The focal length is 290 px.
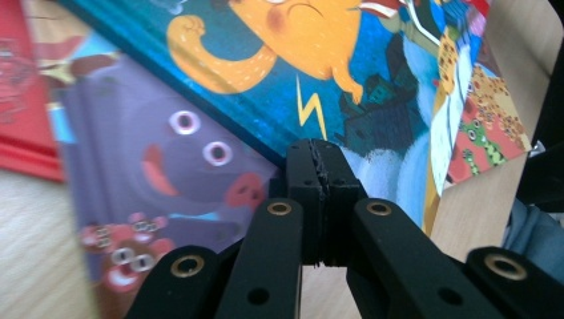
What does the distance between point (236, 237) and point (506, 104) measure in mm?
214

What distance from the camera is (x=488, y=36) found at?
0.259 m

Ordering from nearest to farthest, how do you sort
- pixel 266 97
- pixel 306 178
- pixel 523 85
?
pixel 306 178, pixel 266 97, pixel 523 85

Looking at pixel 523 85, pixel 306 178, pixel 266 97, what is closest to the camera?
pixel 306 178

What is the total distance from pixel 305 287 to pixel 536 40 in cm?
36.1

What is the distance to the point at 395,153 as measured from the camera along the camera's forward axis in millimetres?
131

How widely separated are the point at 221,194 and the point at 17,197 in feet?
0.214

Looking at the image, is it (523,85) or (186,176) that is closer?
(186,176)

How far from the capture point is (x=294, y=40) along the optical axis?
11.3cm

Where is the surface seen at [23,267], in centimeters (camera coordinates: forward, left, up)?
(9.0, 8.1, -3.4)

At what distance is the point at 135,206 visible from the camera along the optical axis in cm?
8.8

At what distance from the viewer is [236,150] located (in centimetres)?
9.5

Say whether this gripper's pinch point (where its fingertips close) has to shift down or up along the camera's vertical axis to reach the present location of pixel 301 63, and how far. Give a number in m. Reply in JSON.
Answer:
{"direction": "up", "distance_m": 0.040}

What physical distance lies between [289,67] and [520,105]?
0.842ft

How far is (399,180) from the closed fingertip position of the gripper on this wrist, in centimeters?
4.6

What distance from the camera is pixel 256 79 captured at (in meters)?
0.100

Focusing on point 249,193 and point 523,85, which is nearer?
point 249,193

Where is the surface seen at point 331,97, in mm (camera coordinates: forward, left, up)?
(118, -20, 25)

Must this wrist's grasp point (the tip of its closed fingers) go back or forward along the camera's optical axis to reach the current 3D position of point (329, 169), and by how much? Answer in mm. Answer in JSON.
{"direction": "back", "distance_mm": 26}

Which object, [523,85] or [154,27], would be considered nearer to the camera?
[154,27]

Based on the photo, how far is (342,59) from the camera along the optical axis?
0.417ft

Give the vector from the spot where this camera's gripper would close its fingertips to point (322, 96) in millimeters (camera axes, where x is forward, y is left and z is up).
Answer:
(3, -6, 27)

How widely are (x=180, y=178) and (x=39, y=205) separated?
4.7cm

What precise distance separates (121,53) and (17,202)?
0.194 feet

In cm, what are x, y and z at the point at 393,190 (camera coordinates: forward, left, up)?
(12.3, -4.8, -1.3)

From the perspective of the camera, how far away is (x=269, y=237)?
0.204 feet

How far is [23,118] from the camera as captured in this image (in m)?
0.090
